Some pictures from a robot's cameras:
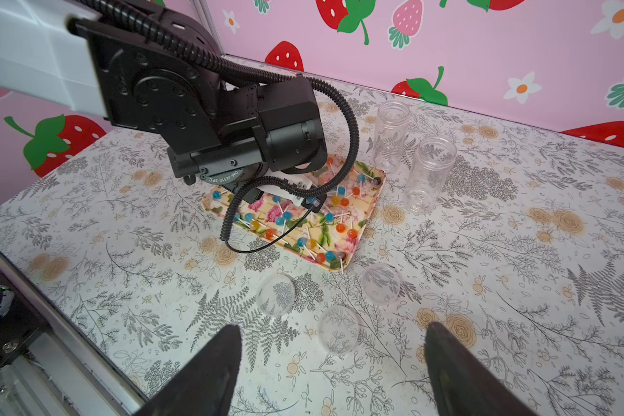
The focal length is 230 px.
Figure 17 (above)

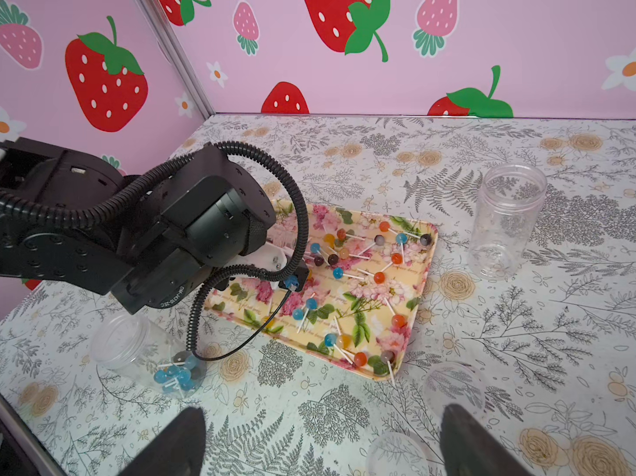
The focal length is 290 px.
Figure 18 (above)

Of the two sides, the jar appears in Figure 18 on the right.
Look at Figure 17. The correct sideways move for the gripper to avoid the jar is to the left.
